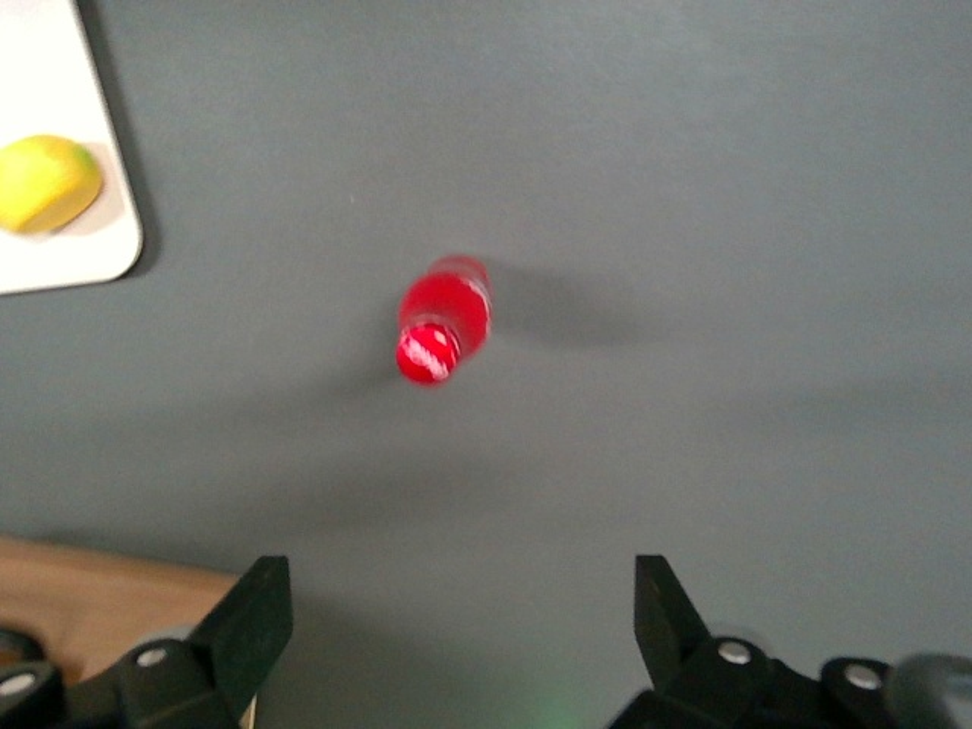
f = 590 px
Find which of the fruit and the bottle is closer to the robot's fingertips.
the bottle
